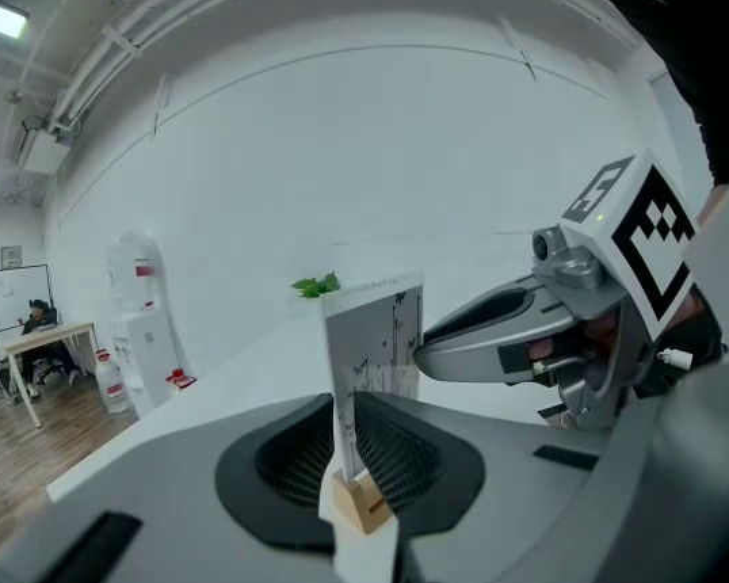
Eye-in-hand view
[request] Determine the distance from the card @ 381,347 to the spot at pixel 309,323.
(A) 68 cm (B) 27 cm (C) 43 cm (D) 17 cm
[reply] A
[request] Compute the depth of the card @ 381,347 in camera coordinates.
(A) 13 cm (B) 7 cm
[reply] A
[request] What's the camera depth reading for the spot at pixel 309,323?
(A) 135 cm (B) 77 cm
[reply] B
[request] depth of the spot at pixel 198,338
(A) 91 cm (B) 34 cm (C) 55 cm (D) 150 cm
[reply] A
